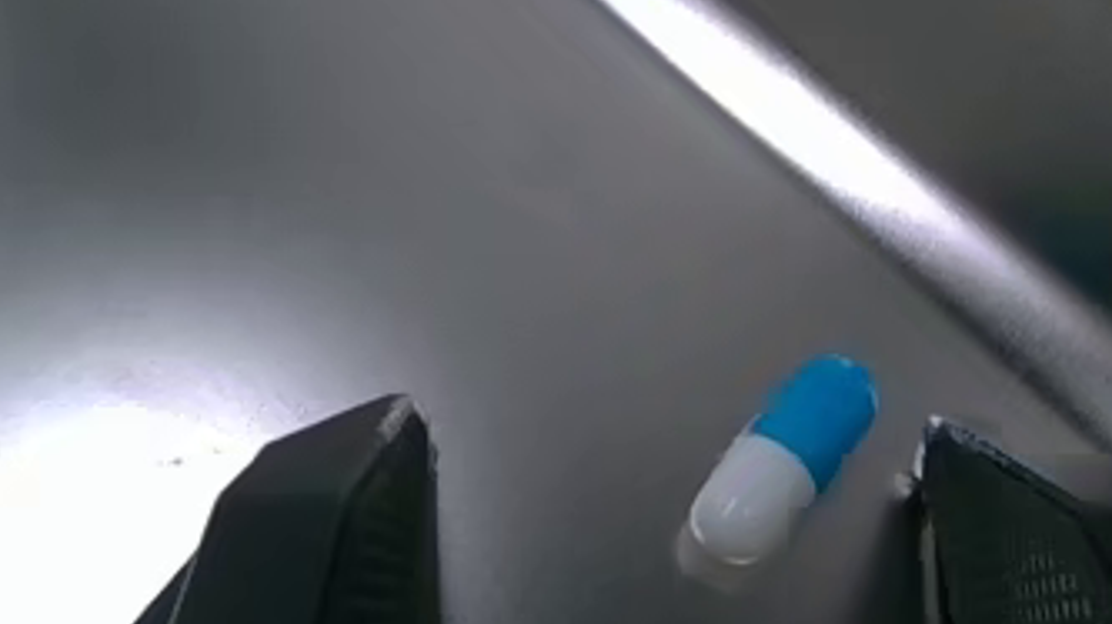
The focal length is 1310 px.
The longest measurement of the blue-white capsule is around 2.1 cm.
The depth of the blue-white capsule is 10.2 cm.
